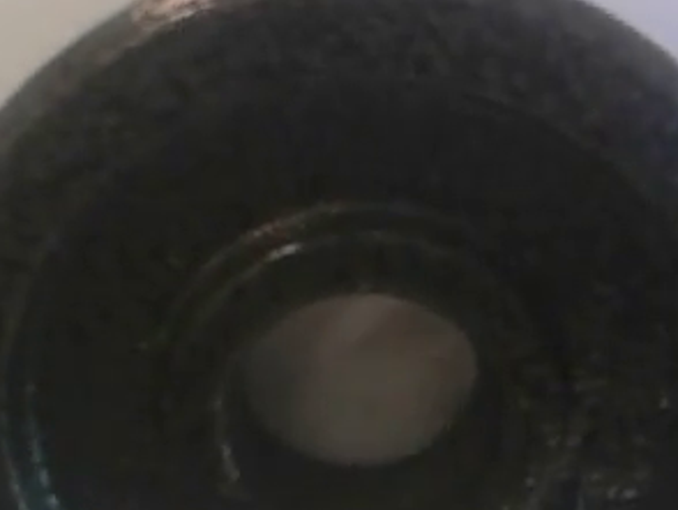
[INFO] the black plate at (582,303) depth (from camera) (millimetres): 100
[INFO] pixel (663,213) range from camera (millimetres): 97
[INFO] point-to-point distance the black plate at (582,303)–pixel (559,361) (millimetres): 6
[INFO] lens-to-pixel (473,123) distance (millimetres): 94
[INFO] pixel (665,162) z-depth (millimetres): 96
